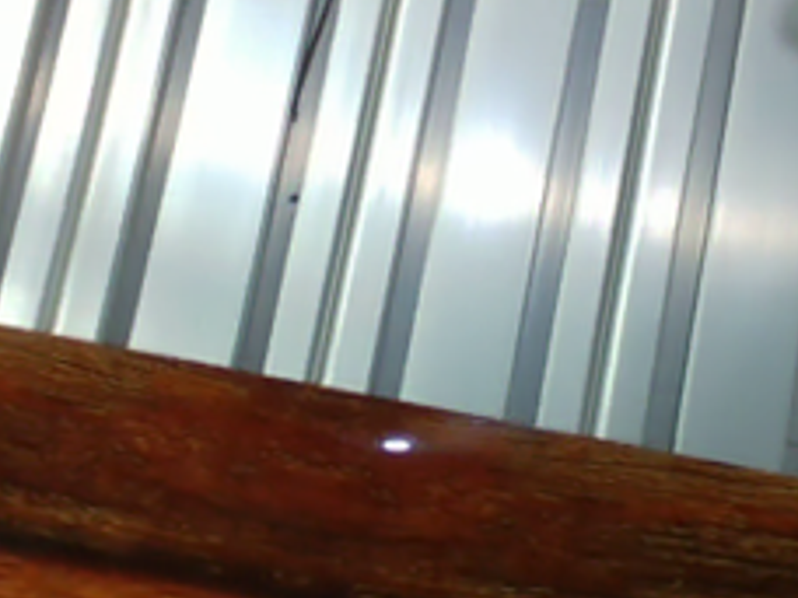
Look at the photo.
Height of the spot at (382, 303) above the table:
0.0 inches
